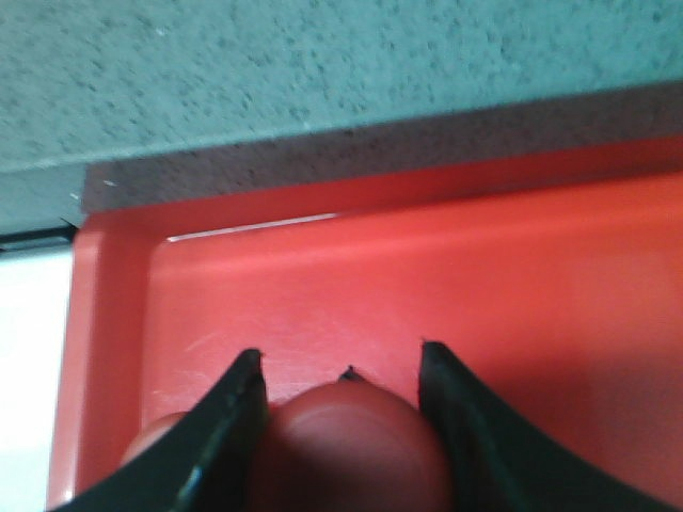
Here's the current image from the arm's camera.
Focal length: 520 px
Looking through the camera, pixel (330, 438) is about 9 cm away.
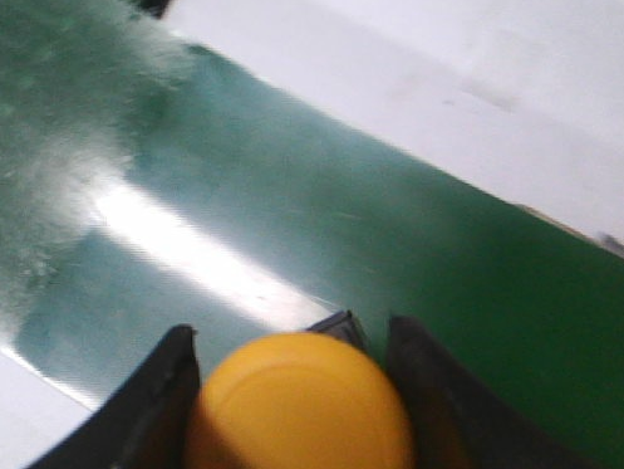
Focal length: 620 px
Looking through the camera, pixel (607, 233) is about 31 cm away.
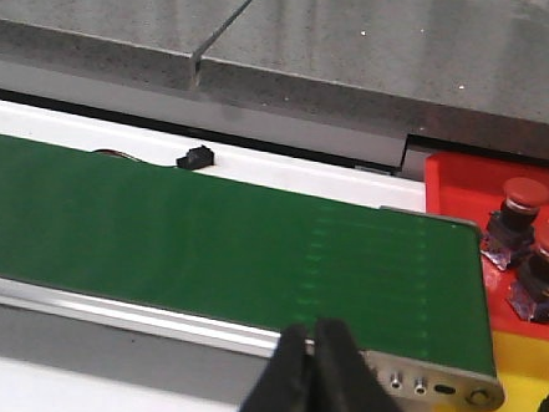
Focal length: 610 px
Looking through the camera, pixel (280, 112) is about 65 cm away.
